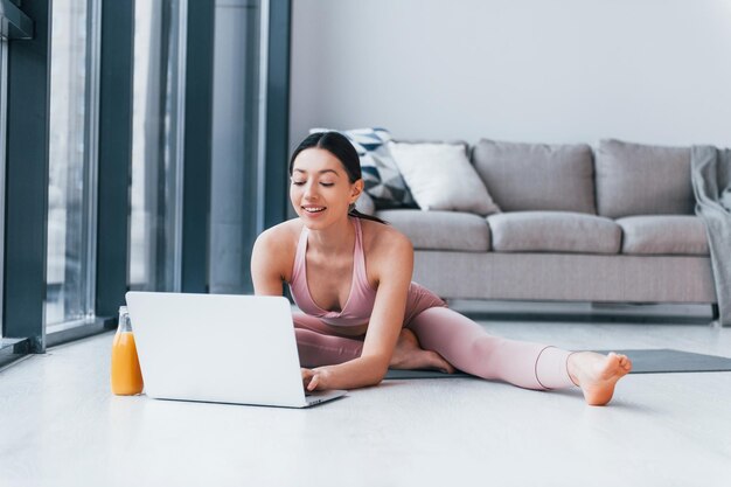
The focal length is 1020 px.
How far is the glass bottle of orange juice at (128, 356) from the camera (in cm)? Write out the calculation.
Edges: (126, 307), (125, 395)
Physical span ~ 18.4 cm
Apparent span = sqrt((126 - 125)**2 + (395 - 307)**2) = 88 px
Depth = focal length * physical span / apparent span = 1020 * 18.4 / 88 = 213.3 cm
